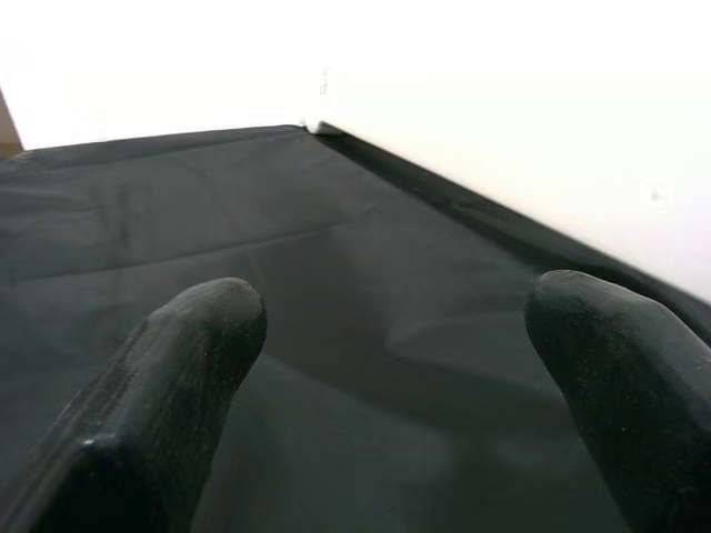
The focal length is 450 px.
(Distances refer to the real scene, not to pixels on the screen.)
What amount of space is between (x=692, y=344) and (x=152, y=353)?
0.08 m

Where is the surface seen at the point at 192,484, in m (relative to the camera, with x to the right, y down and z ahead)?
(-0.026, 0.034, 0.069)

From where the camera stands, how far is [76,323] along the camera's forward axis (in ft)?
0.70

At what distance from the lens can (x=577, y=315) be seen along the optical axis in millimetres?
81

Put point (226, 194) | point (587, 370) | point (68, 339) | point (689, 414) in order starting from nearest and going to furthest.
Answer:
1. point (689, 414)
2. point (587, 370)
3. point (68, 339)
4. point (226, 194)

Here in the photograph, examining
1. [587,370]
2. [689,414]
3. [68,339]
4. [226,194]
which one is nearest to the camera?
[689,414]

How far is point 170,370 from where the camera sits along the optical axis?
6.3 cm

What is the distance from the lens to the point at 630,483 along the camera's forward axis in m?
0.07

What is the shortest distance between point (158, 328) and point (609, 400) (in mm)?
73

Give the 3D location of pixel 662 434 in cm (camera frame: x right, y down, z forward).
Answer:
(4.2, 2.4, 6.2)

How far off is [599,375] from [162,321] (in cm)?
7.3

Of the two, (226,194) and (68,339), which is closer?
(68,339)

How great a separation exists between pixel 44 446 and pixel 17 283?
0.778 feet

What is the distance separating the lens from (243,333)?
0.09 m

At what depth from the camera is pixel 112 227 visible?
0.32m

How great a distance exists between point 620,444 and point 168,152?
1.694 ft

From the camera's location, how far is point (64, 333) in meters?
0.21

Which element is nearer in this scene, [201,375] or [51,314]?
[201,375]

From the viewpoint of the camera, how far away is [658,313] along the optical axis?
6.9 centimetres

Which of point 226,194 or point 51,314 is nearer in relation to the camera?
point 51,314

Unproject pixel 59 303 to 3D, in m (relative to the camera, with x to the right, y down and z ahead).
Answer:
(-0.152, 0.020, 0.227)

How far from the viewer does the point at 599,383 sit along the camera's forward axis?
76mm

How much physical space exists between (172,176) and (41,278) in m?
0.20
